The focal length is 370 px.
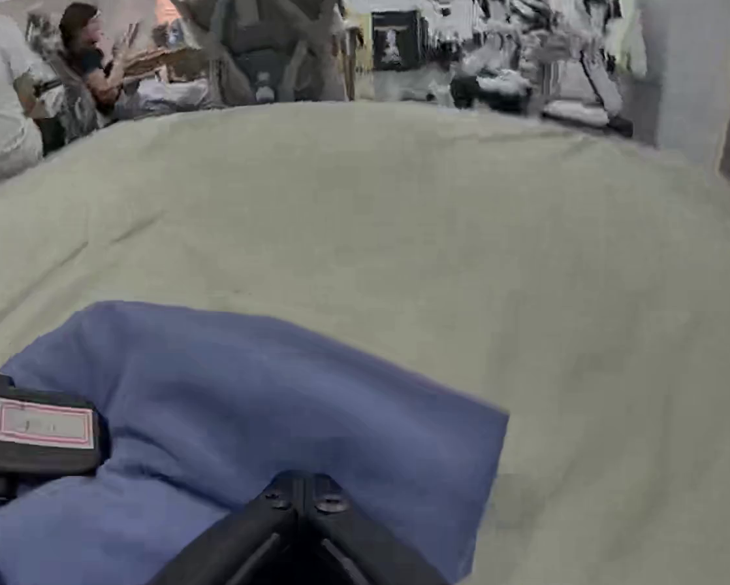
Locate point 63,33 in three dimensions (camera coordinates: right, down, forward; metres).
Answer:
(-1.294, -1.222, 1.023)

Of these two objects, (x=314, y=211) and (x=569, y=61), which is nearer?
(x=314, y=211)

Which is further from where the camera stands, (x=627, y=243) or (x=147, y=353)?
(x=627, y=243)

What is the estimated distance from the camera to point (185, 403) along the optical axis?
0.124 meters

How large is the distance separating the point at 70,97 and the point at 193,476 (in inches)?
72.52

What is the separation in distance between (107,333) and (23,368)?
0.066 metres

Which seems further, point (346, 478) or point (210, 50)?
point (210, 50)

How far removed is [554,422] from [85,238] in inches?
17.36

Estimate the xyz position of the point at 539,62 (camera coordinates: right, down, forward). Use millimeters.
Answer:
(1694, -2137, 2858)

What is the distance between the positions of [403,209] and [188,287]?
0.208 meters

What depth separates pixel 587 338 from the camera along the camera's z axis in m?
0.214

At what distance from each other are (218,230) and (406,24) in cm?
691.6

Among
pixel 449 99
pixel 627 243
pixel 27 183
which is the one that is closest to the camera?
pixel 627 243

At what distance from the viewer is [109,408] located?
130 millimetres

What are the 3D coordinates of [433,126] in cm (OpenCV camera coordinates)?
(13.6, -31.0, 65.4)

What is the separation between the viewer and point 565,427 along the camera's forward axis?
16.4 cm

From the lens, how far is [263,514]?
7.7 centimetres

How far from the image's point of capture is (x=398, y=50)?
5.644 metres

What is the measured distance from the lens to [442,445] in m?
0.113

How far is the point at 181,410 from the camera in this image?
12.4 cm

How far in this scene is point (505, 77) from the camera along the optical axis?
318.7cm

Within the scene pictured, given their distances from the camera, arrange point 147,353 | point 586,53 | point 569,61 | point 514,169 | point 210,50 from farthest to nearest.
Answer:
point 569,61 > point 586,53 > point 210,50 > point 514,169 > point 147,353

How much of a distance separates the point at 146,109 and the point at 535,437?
179.9cm
